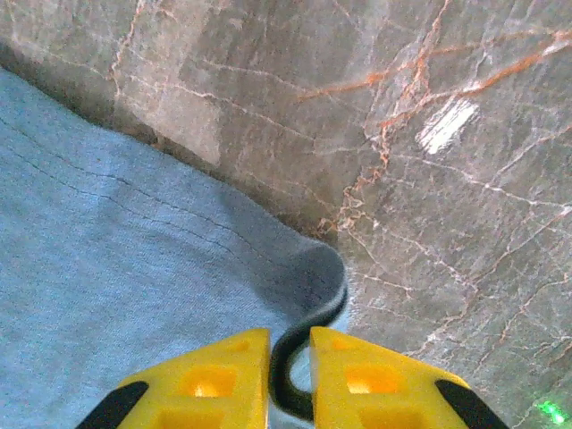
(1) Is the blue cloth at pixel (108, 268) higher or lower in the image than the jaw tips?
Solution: higher
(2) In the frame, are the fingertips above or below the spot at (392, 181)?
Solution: below
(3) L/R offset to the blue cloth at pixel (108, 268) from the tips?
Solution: 55mm left
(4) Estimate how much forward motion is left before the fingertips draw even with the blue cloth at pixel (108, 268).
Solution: about 18mm
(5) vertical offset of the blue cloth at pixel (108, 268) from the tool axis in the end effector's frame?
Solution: 12mm up
